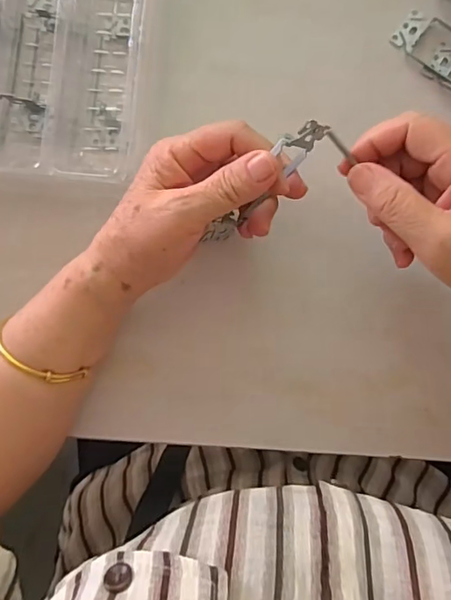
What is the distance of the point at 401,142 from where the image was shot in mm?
268

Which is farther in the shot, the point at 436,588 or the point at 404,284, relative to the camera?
the point at 404,284

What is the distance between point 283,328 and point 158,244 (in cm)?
13.5

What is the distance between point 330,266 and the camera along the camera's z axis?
0.370m

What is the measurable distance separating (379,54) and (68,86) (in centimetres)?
23.9

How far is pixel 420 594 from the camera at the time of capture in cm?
26.0

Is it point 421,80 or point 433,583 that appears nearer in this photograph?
point 433,583

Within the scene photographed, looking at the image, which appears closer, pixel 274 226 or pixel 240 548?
pixel 240 548

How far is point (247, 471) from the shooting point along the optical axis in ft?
1.384

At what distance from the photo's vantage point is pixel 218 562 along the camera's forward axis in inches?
10.05

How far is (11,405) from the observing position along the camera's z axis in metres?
0.321

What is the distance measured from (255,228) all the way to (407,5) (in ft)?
0.730

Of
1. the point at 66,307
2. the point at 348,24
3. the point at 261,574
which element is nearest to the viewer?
the point at 261,574

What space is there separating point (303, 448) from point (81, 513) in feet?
0.696

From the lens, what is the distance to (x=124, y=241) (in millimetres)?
285

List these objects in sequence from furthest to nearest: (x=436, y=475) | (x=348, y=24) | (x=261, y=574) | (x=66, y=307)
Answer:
(x=436, y=475) → (x=348, y=24) → (x=66, y=307) → (x=261, y=574)

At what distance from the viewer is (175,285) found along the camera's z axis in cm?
35.7

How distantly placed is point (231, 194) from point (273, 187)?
1.12 inches

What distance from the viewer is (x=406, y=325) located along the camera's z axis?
36.8 centimetres

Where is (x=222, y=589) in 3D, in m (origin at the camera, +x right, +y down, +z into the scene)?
(-0.001, 0.125, 0.240)

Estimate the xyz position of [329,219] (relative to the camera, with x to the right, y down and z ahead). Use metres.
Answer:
(0.079, -0.062, 0.364)

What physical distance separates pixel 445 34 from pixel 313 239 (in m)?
0.193

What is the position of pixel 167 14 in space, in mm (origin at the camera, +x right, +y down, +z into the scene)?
(-45, -221, 348)
